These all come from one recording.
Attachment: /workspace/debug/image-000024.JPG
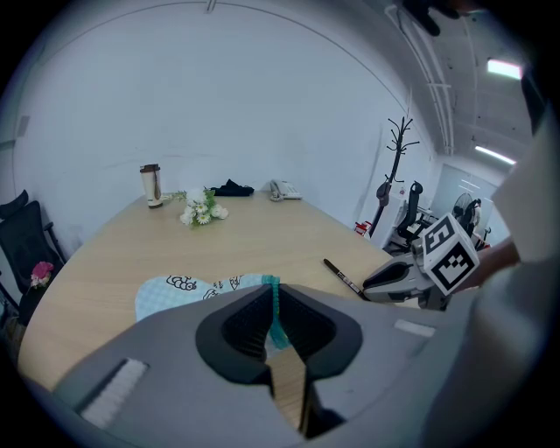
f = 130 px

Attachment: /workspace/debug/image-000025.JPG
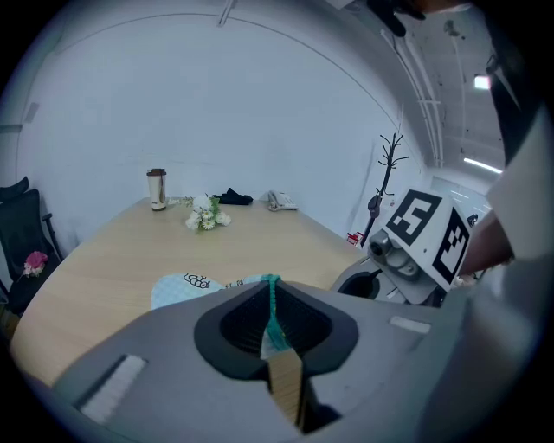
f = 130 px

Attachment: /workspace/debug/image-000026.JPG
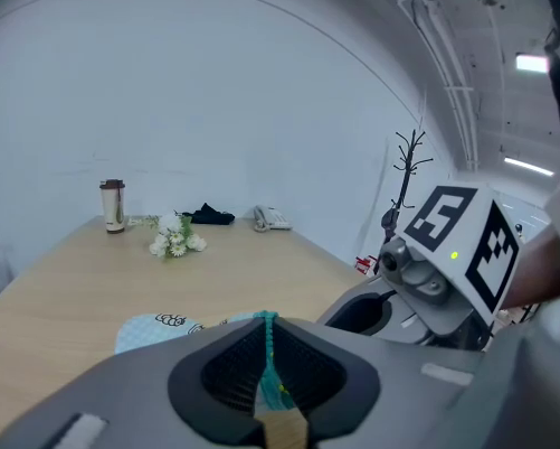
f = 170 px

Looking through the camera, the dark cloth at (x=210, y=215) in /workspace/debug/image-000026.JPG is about 80 cm away.
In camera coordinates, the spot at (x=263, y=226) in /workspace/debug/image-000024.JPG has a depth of 45 cm.
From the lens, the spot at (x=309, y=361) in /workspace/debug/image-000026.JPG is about 6 cm away.
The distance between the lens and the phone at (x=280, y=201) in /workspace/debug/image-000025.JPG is 84 cm.
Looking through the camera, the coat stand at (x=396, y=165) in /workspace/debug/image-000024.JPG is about 109 cm away.
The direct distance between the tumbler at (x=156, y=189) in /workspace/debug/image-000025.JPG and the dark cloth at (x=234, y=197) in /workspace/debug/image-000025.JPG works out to 44 cm.
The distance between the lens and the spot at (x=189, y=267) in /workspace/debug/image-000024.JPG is 24 cm.
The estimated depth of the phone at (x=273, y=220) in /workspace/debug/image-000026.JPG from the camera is 87 cm.
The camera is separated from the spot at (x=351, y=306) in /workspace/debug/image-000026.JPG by 14 cm.
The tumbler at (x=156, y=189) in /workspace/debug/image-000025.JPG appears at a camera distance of 44 cm.
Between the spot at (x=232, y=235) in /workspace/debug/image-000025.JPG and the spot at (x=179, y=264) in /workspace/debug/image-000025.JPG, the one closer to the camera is the spot at (x=179, y=264) in /workspace/debug/image-000025.JPG.
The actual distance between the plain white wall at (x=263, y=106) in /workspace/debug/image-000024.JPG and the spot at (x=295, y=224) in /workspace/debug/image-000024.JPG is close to 78 cm.
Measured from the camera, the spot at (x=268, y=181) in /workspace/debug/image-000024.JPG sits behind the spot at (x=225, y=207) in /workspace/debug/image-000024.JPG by 34 cm.
